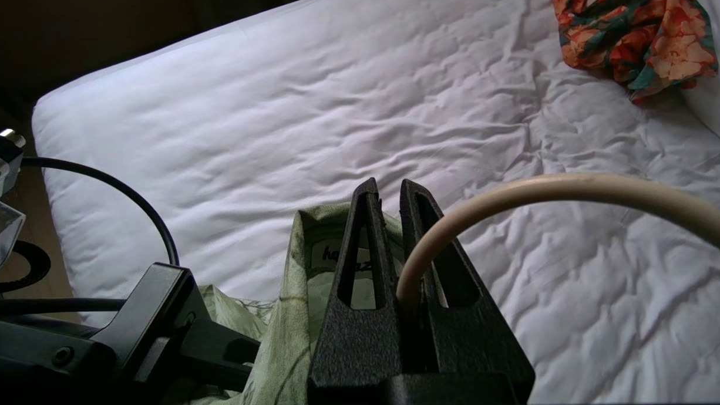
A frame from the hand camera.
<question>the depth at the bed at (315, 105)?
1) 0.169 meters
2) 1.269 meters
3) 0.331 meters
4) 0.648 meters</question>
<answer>4</answer>
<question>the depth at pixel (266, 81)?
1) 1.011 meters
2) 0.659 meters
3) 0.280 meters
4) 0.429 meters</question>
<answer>2</answer>
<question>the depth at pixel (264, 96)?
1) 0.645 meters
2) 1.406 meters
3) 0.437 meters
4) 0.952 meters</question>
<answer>1</answer>
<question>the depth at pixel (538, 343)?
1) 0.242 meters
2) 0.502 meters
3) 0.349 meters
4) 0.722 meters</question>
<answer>2</answer>
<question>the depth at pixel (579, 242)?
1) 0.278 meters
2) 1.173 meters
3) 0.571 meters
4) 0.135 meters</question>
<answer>3</answer>
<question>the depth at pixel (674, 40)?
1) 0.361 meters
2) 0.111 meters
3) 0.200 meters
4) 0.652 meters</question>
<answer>4</answer>
